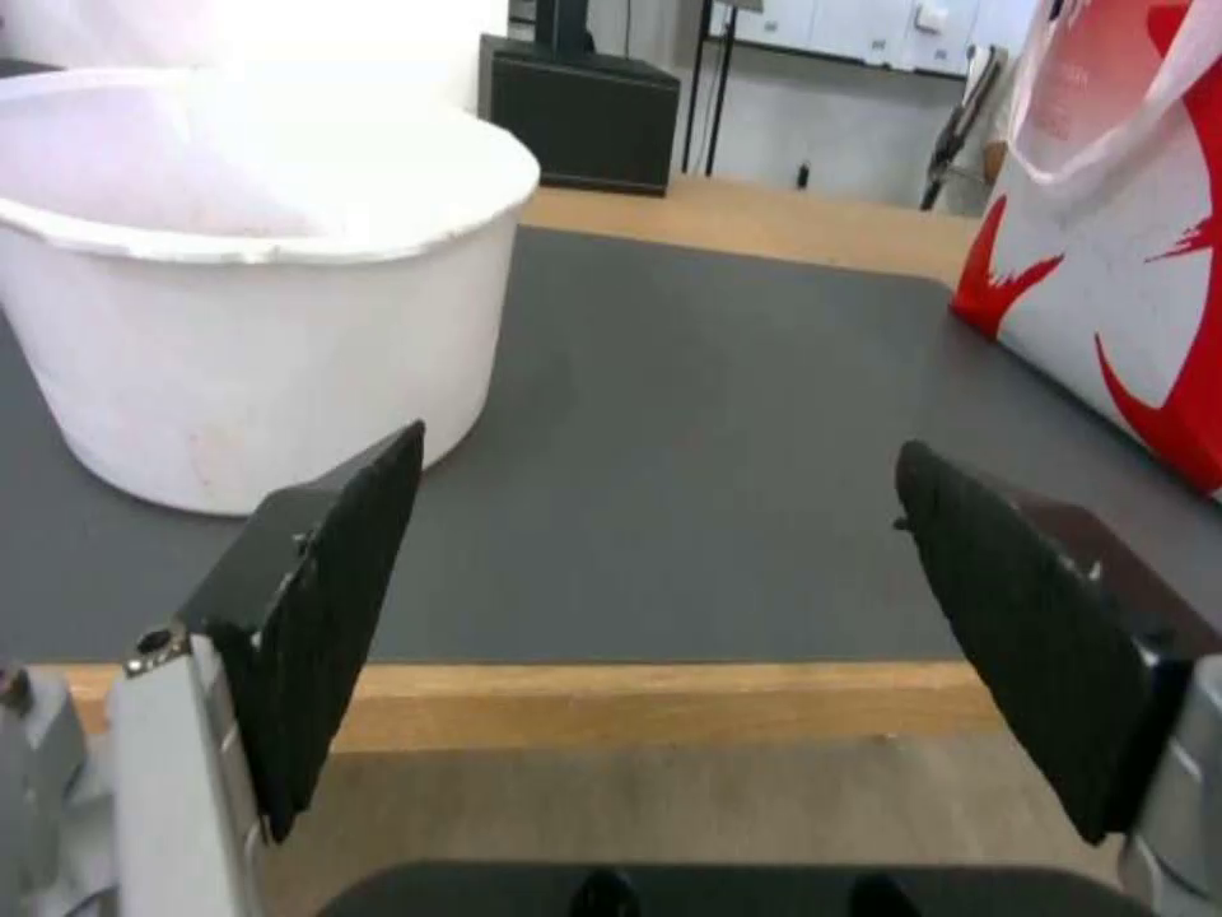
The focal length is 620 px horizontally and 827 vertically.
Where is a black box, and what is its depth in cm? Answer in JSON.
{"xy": [596, 116], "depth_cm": 64.5}
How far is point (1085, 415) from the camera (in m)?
0.436
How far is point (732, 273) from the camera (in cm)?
54.2
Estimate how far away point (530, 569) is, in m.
0.252
